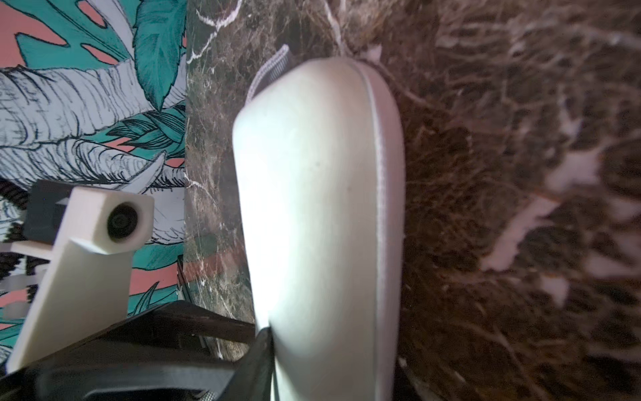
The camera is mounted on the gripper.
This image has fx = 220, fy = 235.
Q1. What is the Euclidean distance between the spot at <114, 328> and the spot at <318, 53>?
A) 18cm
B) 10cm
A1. A)

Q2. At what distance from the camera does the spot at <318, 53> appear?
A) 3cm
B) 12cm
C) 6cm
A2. B)

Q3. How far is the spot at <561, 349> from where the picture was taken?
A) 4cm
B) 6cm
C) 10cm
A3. B)

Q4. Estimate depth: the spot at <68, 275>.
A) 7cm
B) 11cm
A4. B)

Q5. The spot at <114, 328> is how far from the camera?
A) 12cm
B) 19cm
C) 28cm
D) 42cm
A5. A)

